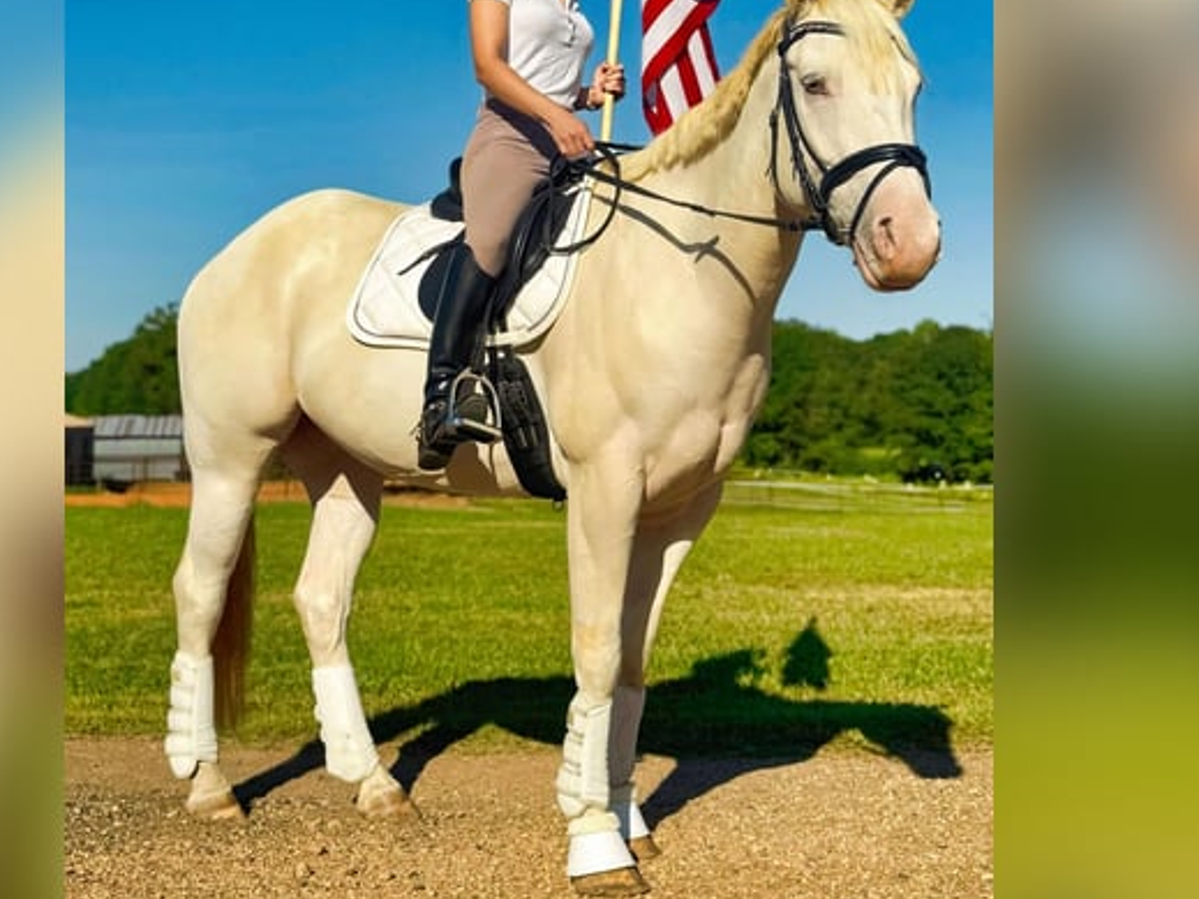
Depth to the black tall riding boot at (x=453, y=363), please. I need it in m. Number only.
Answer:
4.783
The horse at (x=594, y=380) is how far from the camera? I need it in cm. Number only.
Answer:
459.6
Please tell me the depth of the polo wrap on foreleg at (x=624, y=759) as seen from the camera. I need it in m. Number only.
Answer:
4.914
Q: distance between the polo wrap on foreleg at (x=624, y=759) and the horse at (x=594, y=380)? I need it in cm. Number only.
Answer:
96.5
